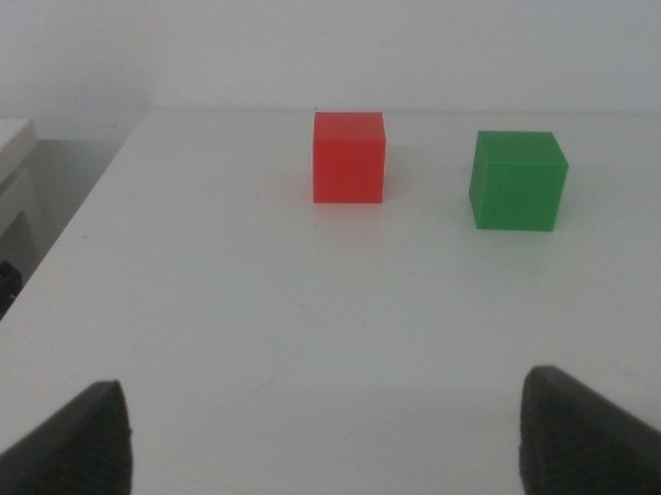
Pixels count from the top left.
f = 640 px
Any idea how wide the red cube at pixel [350, 157] is? [inches] Round it. -> 2 inches
Is the green cube at pixel [519, 179]'s width under 1 inch? (yes/no) -> No
